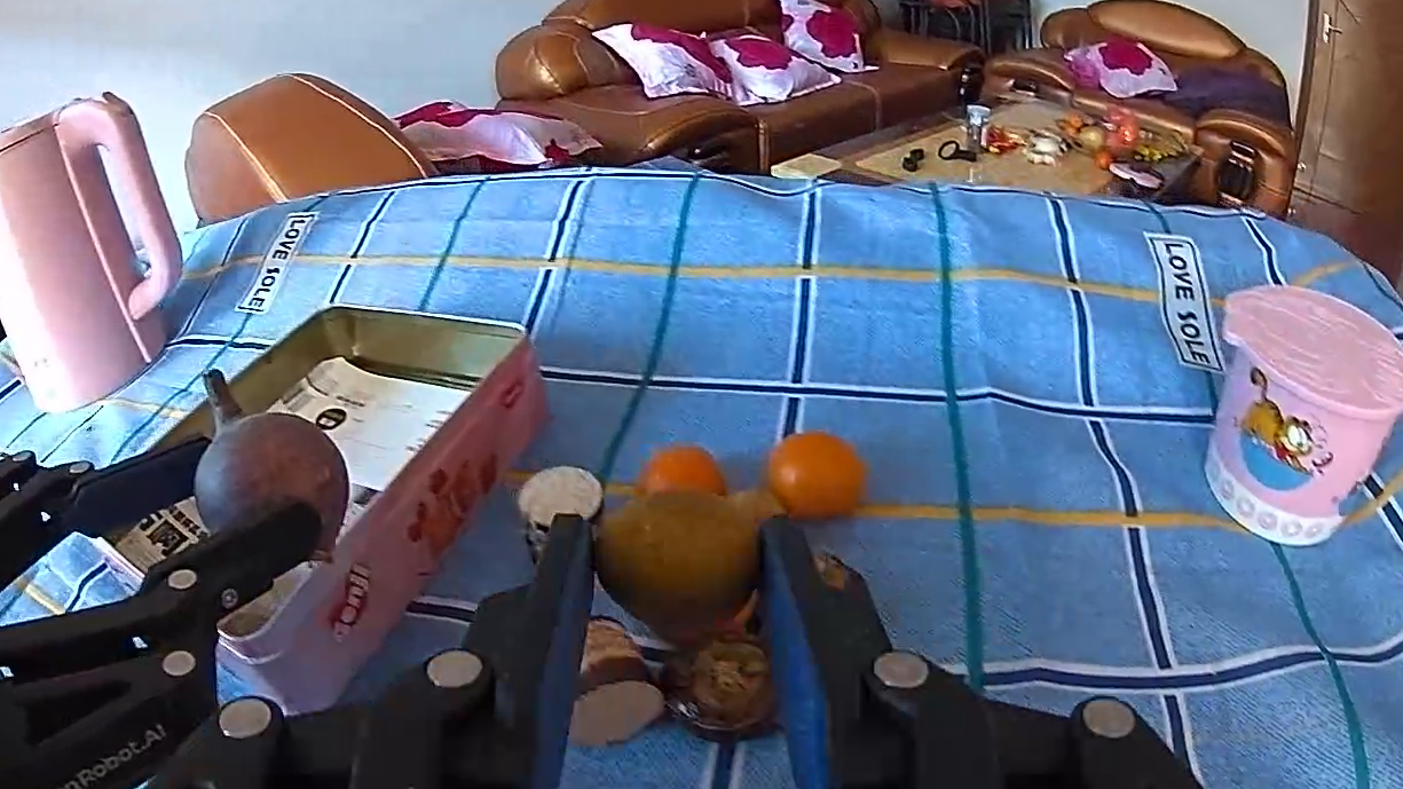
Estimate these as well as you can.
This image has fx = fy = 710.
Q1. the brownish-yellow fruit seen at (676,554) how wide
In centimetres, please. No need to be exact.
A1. roughly 3 centimetres

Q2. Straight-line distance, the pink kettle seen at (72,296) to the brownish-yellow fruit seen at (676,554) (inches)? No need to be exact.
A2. roughly 20 inches

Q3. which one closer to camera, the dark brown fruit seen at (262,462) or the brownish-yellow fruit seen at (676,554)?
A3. the brownish-yellow fruit

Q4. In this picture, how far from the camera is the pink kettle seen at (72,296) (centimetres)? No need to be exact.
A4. roughly 37 centimetres

